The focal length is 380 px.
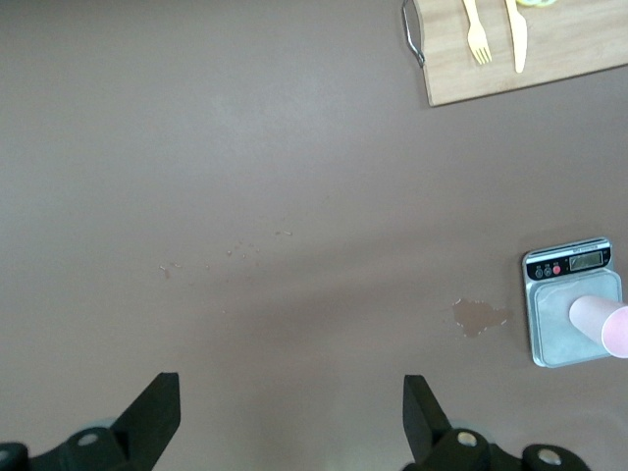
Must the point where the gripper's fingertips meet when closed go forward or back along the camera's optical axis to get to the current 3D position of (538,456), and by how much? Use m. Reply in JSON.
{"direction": "back", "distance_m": 0.069}

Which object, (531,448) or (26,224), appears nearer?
(531,448)

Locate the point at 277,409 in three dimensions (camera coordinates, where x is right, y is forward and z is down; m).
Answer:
(-0.068, 0.648, 0.290)

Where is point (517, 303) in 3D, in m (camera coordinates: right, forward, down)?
(0.337, 0.636, 0.107)

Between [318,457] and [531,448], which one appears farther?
[318,457]

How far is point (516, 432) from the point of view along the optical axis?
2.224 feet

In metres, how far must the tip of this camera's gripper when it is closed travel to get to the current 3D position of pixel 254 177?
0.452

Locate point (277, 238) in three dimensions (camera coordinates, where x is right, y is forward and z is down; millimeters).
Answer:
(-63, 598, -2)

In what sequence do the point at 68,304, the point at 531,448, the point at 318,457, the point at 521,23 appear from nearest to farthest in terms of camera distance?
the point at 531,448 → the point at 521,23 → the point at 68,304 → the point at 318,457

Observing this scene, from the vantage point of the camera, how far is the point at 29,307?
59.6cm

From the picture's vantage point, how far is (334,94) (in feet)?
1.852

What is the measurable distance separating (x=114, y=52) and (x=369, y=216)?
1.451ft

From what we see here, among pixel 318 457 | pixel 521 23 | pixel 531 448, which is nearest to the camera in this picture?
pixel 531 448

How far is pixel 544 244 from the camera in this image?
0.621 m

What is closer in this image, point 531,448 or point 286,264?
point 531,448

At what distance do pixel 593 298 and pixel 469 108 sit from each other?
13.79 inches

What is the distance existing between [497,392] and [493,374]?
0.037 m

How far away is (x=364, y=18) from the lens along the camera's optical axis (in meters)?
0.548

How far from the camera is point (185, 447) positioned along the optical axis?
0.651m

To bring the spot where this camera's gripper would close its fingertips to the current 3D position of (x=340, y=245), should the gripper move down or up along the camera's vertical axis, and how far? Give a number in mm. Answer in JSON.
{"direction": "up", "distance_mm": 53}

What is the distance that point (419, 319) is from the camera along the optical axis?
632 millimetres

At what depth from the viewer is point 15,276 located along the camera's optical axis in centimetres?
58.7

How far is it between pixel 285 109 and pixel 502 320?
49.6cm

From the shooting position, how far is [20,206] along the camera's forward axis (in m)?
0.569

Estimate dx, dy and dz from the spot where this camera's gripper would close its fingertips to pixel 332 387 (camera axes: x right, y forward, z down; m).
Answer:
(0.036, 0.481, 0.188)

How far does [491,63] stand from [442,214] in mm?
232

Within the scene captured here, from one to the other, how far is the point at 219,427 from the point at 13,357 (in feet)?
1.151
